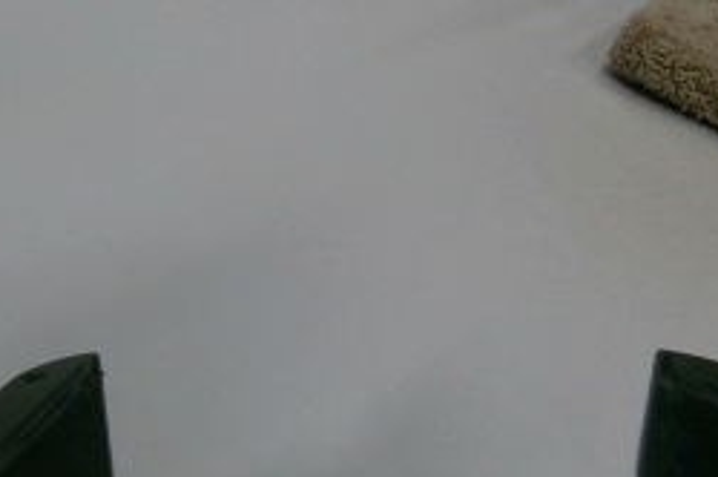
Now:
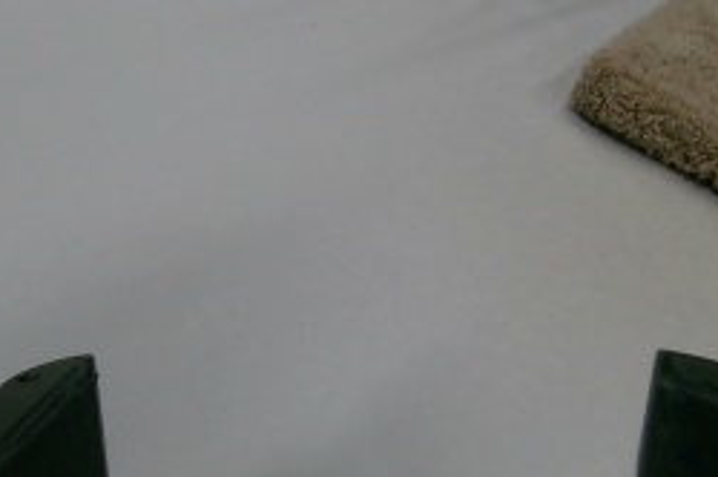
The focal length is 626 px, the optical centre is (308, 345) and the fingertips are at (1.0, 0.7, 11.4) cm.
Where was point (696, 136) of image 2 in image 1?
out of view
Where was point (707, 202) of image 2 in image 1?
out of view
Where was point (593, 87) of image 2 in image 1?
[631, 46]
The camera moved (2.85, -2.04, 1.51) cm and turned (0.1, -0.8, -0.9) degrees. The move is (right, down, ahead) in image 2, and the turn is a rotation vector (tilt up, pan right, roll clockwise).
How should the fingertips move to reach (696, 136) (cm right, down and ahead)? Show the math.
Same point in image 1: out of view, so can't triangulate
Depth by eye ~ 22.7 cm
Right of the camera ~ 14.2 cm
Down from the camera ~ -7.7 cm
Offset = (right, down, depth) - fingertips = (14.2, -7.7, 22.7) - (1.0, 0.7, 11.4) = (13.2, -8.4, 11.3) cm
Between the fingers? no
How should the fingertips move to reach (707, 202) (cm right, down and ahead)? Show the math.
Same point in image 1: out of view, so can't triangulate
Depth by eye ~ 23.0 cm
Right of the camera ~ 14.9 cm
Down from the camera ~ -5.3 cm
Offset = (right, down, depth) - fingertips = (14.9, -5.3, 23.0) - (1.0, 0.7, 11.4) = (13.9, -6.0, 11.6) cm
Between the fingers? no
